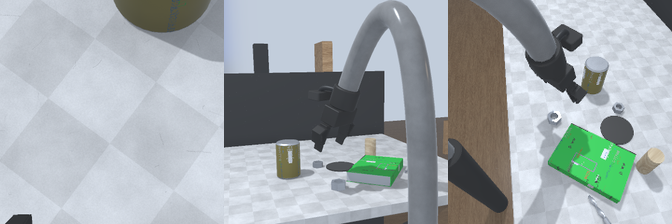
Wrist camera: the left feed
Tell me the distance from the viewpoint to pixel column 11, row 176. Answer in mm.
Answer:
Approximately 248 millimetres.
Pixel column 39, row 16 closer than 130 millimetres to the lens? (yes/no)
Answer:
No.
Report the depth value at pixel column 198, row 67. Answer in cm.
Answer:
Its depth is about 25.1 centimetres.
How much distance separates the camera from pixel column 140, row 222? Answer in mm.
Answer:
Pixel column 140, row 222 sits about 234 millimetres away.
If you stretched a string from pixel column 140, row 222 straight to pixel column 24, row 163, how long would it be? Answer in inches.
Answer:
They're about 3.5 inches apart.
